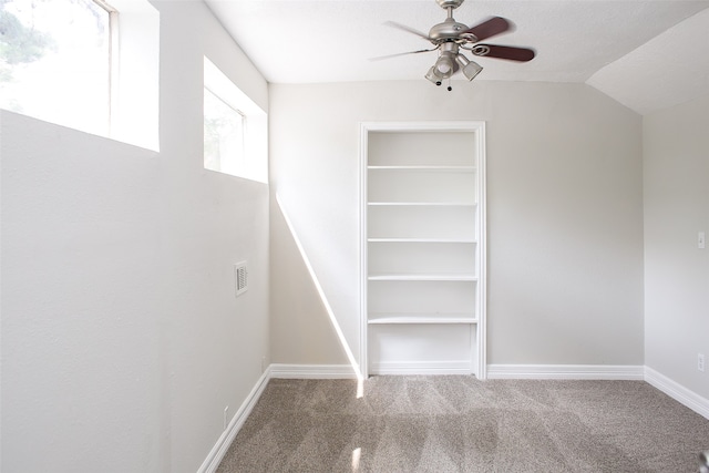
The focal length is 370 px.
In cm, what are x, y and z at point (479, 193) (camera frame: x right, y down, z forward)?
(107, -37, 321)

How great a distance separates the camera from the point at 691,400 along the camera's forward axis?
2.73m

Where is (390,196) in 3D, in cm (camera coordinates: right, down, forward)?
(33, -37, 340)

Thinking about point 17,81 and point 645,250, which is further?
point 645,250

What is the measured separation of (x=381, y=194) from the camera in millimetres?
3402

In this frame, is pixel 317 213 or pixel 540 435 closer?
pixel 540 435

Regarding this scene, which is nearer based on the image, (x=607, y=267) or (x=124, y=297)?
(x=124, y=297)

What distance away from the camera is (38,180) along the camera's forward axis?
3.14 ft

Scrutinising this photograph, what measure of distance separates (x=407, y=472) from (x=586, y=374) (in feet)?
6.91

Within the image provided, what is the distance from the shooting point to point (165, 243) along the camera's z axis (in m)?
1.58

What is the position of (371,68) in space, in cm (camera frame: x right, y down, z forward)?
(14, -134, 295)

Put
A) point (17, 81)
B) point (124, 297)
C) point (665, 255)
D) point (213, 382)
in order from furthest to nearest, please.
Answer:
point (665, 255)
point (213, 382)
point (124, 297)
point (17, 81)

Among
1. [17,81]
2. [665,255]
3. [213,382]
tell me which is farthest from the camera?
[665,255]

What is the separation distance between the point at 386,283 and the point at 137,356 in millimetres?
2316

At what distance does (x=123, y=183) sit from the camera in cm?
130

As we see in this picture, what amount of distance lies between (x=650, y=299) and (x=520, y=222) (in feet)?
4.17

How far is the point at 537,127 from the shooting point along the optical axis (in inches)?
127

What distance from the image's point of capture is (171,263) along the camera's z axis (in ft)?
5.32

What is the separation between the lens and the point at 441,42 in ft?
5.96

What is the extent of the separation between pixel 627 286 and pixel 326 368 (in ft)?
8.98

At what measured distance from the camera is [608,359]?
10.7 feet

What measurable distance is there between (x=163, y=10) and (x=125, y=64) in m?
0.30

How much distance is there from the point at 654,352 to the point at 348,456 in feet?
9.03
